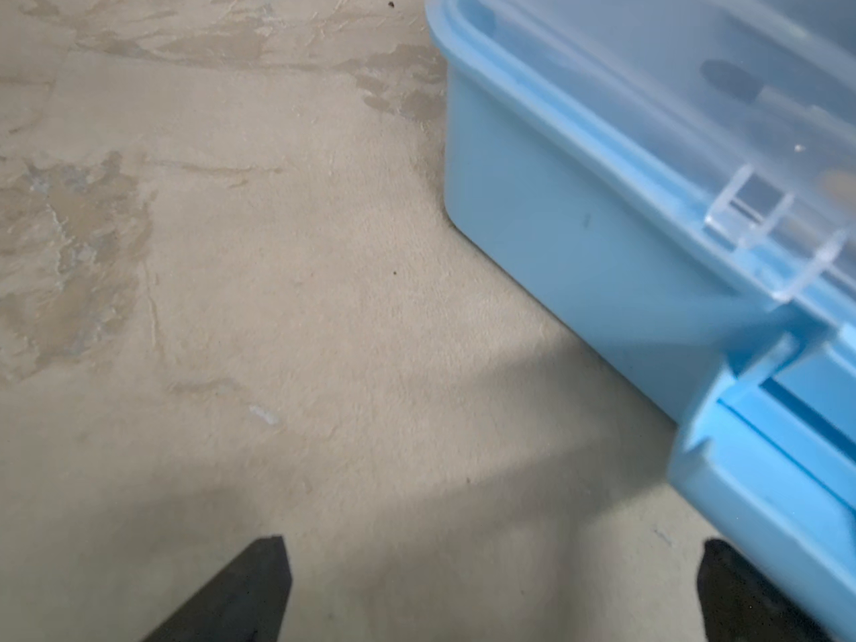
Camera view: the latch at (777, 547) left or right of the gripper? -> Right
